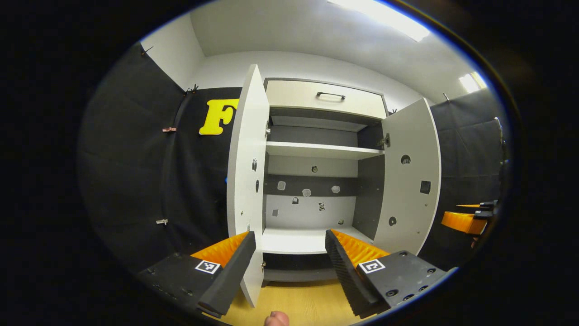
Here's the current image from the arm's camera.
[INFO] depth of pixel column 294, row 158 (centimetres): 74.0
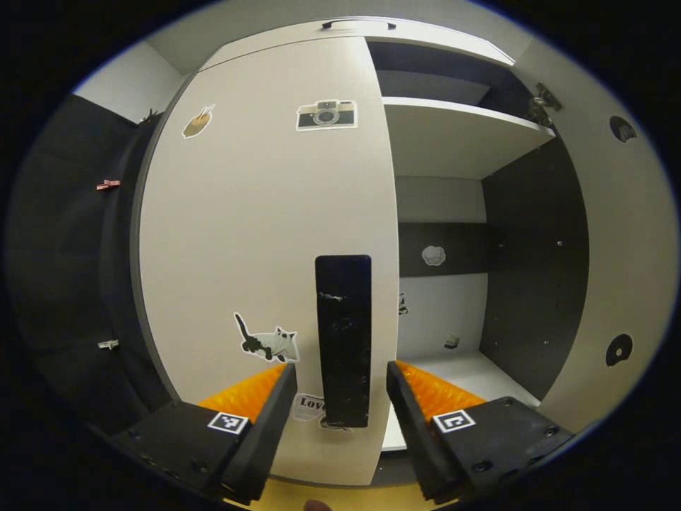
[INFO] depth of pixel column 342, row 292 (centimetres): 11.9
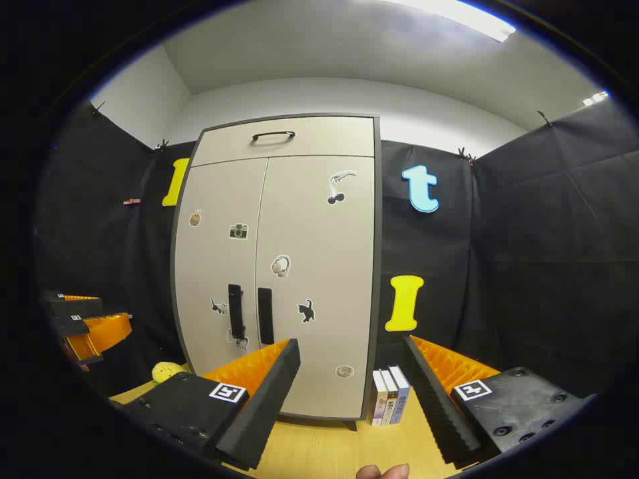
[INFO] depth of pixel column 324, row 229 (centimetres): 44.3
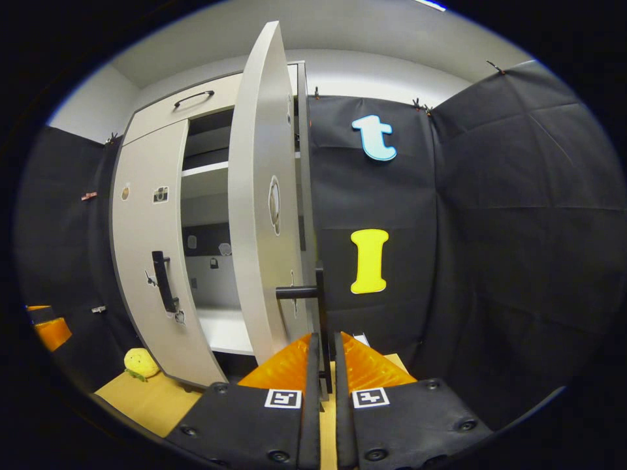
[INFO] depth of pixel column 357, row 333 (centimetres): 81.7
